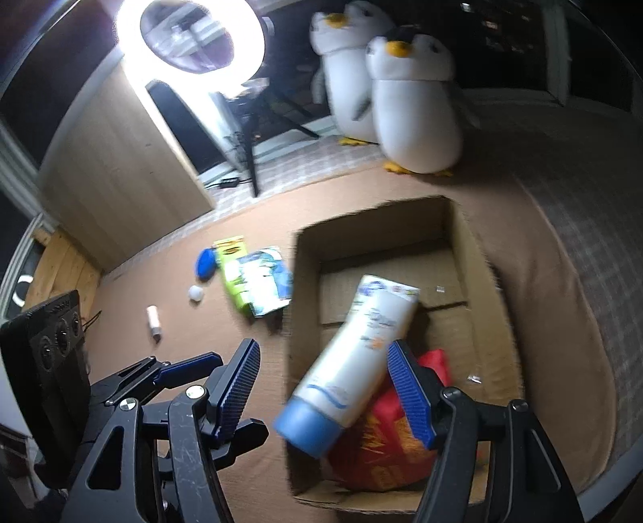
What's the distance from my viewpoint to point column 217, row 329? 31.3 cm or so.
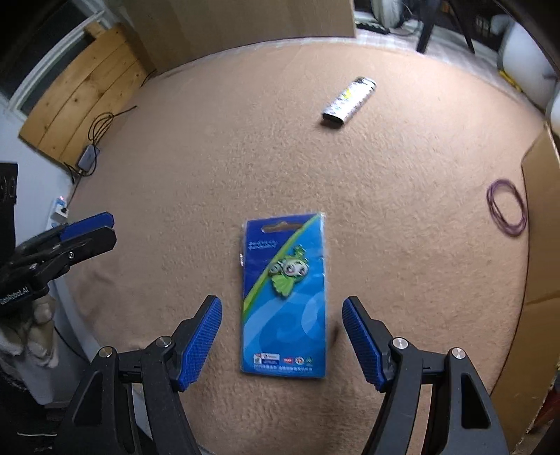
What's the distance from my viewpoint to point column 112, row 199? 25.2 cm or so.
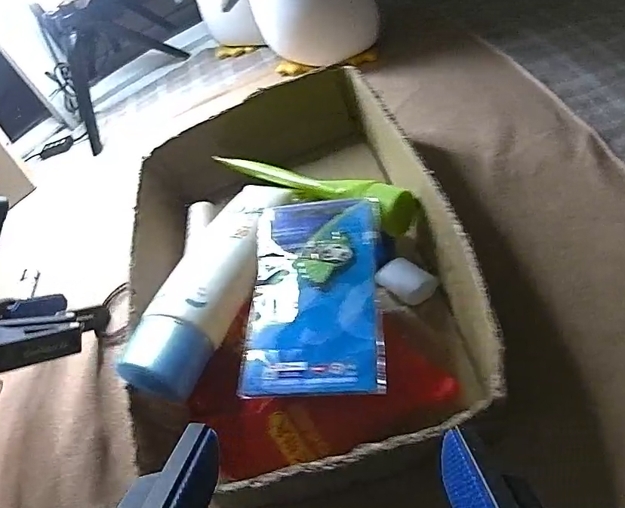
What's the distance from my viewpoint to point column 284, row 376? 18.4 cm or so.
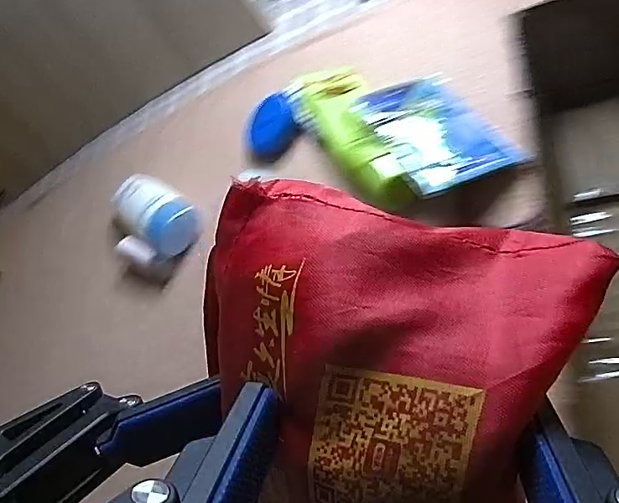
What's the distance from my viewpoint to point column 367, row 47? 38.5 cm or so.
